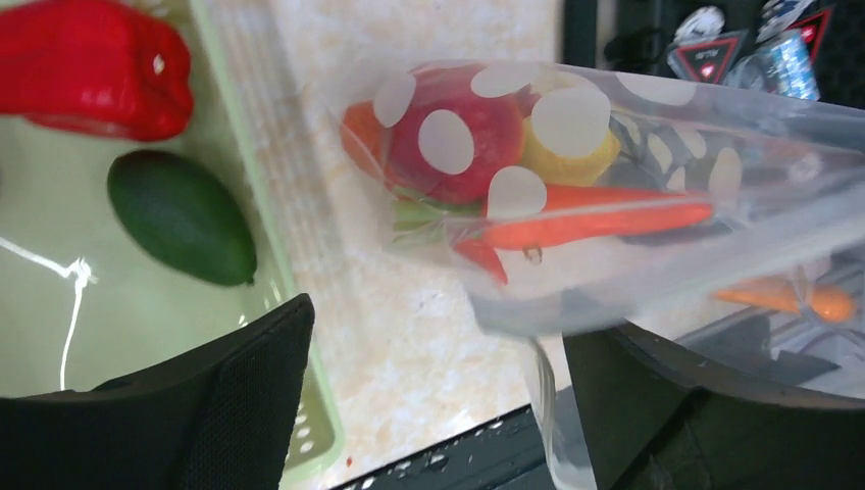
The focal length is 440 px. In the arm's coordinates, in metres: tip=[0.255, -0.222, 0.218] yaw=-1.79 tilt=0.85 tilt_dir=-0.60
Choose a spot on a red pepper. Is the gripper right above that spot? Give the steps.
Red pepper: at (94, 58)
Going straight down, the gripper lands at: (334, 247)
Error right in the picture ≈ -0.125 m
Error up in the picture ≈ 0.101 m
Picture right, in the arm's axes = (cos(yaw), sin(yaw)) = (cos(-1.79), sin(-1.79)) = (-0.217, -0.976)
Picture up, in the arm's axes = (-sin(yaw), cos(yaw)) = (0.976, -0.217)
Move = error right × picture right + error up × picture up = -0.125 × (-0.217, -0.976) + 0.101 × (0.976, -0.217) = (0.126, 0.100) m
Target = tip + move = (0.255, -0.222) + (0.126, 0.100) = (0.381, -0.122) m
Length of the move = √(0.126² + 0.100²) = 0.161 m
Lined up (within 0.02 m)? 0.161 ≥ 0.02, so no
